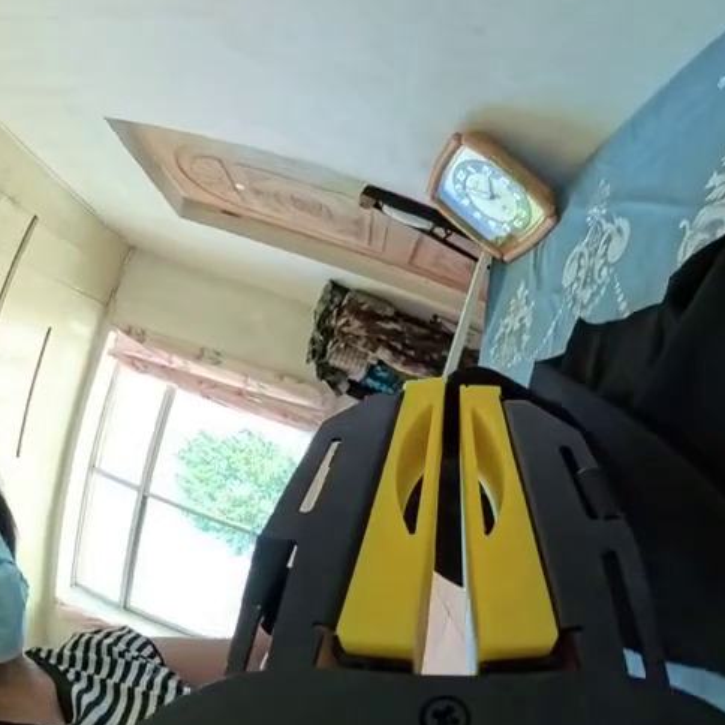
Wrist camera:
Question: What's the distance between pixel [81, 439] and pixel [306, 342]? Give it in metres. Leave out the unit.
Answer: 2.09

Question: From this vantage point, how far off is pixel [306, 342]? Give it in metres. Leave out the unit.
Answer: 3.04

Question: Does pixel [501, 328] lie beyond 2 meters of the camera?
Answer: No

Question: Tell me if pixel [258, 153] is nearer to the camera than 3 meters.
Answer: Yes

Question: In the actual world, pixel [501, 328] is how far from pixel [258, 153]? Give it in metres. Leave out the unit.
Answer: 1.06

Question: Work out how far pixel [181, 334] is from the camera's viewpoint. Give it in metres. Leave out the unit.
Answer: 3.07

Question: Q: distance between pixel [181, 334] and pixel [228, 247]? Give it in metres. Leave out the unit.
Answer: 0.93

